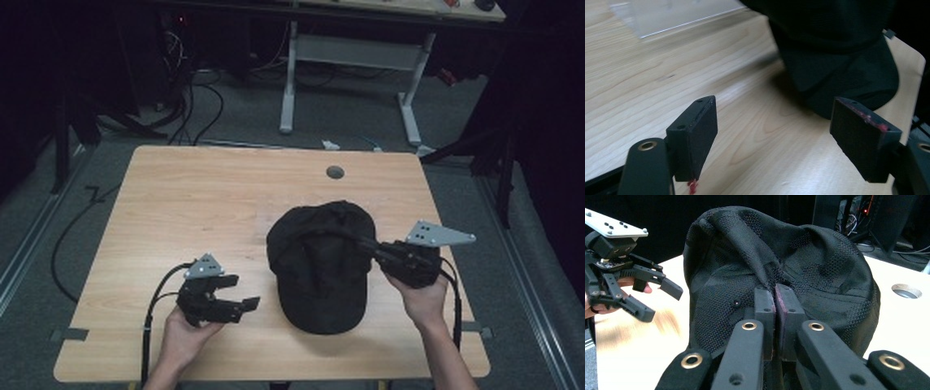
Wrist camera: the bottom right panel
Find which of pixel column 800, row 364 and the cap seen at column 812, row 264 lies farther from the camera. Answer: the cap seen at column 812, row 264
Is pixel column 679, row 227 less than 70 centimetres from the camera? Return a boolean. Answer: false
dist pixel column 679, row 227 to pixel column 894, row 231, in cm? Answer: 160.4 centimetres
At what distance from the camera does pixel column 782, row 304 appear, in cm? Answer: 8.5 centimetres
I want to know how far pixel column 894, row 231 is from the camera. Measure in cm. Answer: 140.6 centimetres
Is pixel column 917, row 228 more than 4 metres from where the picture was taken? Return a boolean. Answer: false
